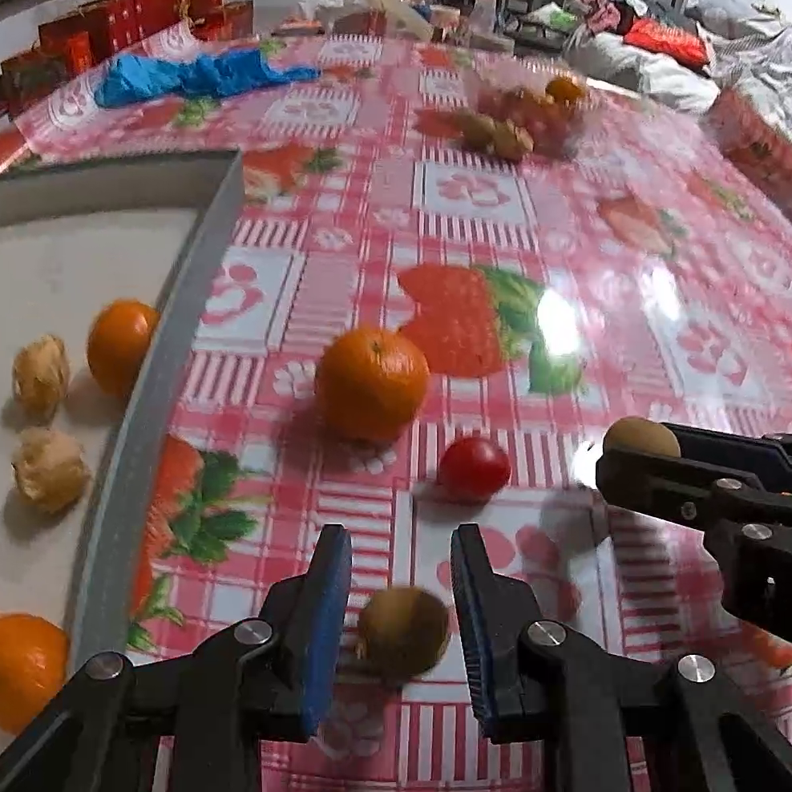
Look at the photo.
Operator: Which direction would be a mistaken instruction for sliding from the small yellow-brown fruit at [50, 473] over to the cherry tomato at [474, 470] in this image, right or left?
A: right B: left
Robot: B
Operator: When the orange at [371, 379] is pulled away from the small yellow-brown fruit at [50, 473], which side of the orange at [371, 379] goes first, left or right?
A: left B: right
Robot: B
